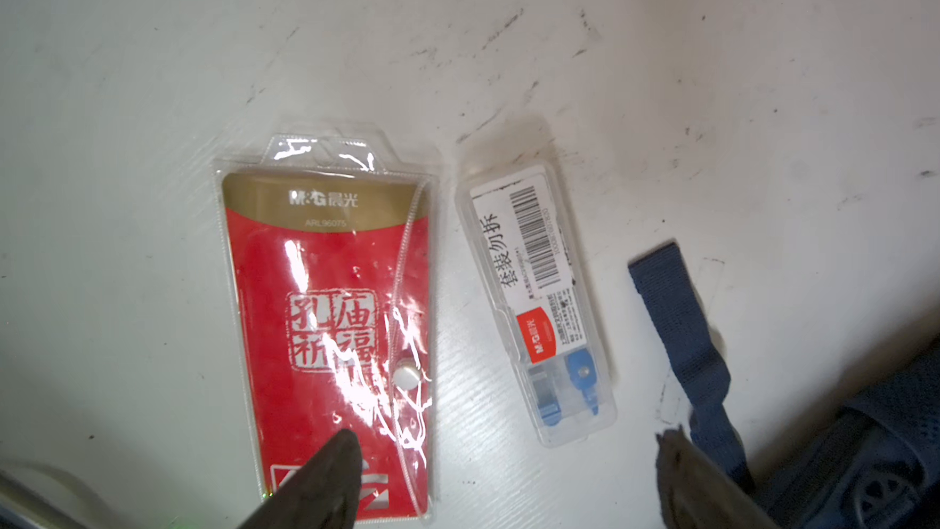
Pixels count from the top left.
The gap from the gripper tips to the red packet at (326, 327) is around 10.2 centimetres.
